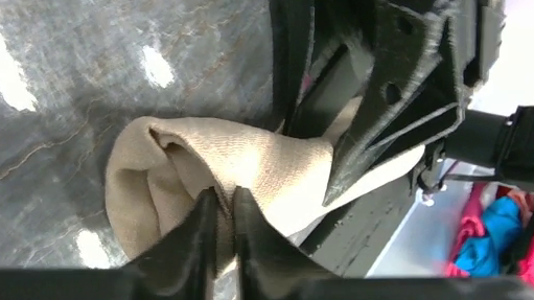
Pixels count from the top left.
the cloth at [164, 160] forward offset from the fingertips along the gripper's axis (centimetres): 0.8
